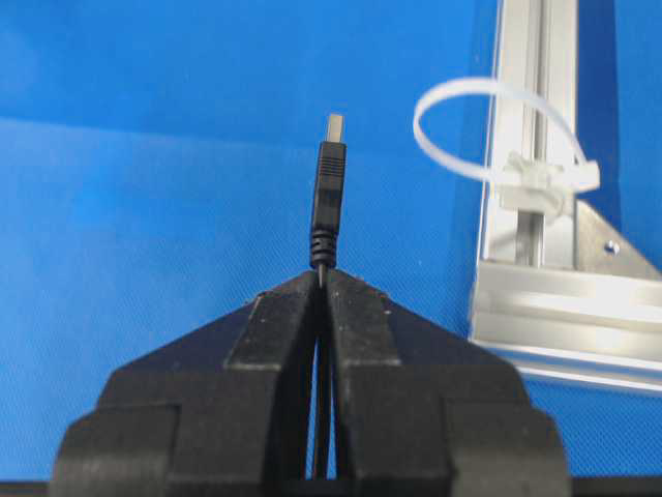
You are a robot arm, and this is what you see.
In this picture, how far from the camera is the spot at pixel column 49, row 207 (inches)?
approximately 10.7 inches
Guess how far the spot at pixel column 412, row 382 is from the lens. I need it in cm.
approximately 7.9 centimeters
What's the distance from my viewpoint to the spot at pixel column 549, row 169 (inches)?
approximately 8.7 inches
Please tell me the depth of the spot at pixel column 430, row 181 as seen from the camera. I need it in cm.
approximately 26.1 centimeters
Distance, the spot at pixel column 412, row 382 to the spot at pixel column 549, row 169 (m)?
approximately 0.162 meters
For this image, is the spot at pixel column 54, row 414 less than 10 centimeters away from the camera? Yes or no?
no
